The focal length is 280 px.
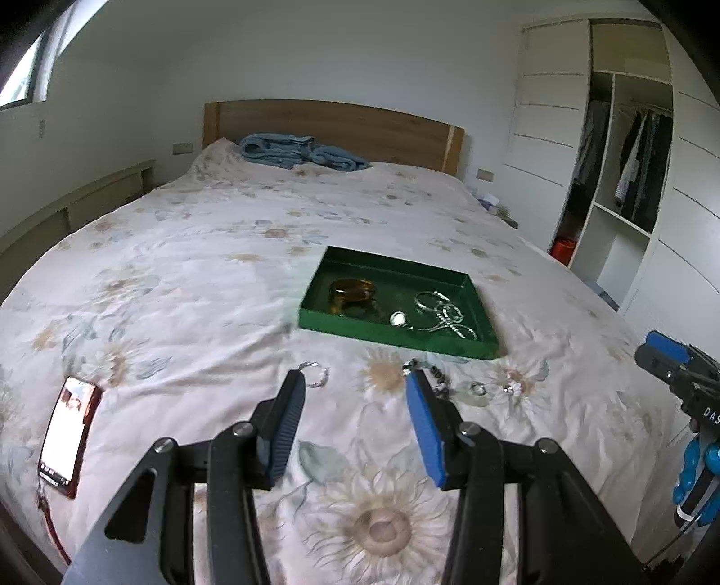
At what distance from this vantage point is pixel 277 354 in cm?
33.8

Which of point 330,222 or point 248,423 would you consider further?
point 330,222

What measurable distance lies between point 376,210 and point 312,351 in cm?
73.3

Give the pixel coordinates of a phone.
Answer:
(68, 434)

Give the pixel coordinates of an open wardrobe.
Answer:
(630,171)

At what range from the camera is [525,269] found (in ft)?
2.369

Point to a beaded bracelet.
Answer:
(435,372)

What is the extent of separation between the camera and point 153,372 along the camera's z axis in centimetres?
26.6

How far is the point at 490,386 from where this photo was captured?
33.9 centimetres

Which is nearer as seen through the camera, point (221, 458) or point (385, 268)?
point (221, 458)

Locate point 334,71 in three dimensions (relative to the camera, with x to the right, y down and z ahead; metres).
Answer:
(-0.151, -1.582, 1.393)

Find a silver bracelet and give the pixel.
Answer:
[315,371]

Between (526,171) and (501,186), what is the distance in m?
0.345

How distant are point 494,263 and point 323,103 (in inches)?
61.57

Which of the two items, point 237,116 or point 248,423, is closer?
point 248,423

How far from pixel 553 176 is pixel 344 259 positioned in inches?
70.97

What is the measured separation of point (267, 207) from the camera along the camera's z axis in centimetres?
83.5

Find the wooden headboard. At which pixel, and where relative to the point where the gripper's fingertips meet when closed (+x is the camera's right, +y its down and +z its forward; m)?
[333,126], offset (-0.154, -1.210, 1.443)

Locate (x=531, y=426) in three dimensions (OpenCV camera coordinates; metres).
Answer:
(0.228, 0.162, 0.281)

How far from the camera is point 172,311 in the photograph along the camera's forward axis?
361 millimetres

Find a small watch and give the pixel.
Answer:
(397, 318)

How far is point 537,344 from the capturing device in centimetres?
42.4

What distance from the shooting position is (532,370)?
1.207 ft
